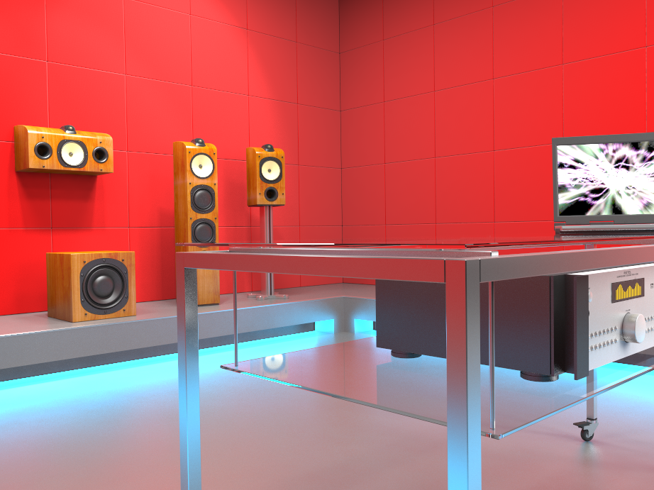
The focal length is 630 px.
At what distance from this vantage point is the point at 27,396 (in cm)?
274

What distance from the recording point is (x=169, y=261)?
14.2 ft

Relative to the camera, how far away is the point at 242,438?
2.15 meters

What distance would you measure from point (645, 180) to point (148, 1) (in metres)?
3.51

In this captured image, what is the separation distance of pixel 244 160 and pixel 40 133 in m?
1.60

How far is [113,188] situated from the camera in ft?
13.3

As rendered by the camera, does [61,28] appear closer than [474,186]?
Yes

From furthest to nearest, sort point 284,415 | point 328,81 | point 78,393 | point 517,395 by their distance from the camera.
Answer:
point 328,81 > point 78,393 > point 284,415 > point 517,395

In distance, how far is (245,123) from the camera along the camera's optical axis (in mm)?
4773

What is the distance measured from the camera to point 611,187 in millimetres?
1823

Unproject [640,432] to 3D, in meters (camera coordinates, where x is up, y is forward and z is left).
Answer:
(-0.64, 2.16, -1.07)

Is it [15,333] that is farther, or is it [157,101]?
[157,101]

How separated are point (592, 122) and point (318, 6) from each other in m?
2.53

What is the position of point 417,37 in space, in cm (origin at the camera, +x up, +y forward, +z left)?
(160, 488, -70)

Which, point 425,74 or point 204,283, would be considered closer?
point 204,283

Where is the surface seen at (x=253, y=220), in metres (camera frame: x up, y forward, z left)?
(0.19, 4.83, 0.57)

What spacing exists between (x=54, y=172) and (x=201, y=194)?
2.86 ft

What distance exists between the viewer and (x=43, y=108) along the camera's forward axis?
12.3 ft

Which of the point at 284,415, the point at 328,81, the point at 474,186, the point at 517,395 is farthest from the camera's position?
the point at 328,81

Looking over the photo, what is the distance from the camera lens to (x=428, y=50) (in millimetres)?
4801

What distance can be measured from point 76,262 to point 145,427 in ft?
4.31

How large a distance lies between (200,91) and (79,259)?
1743 mm

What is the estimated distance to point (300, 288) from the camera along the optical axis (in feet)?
16.4
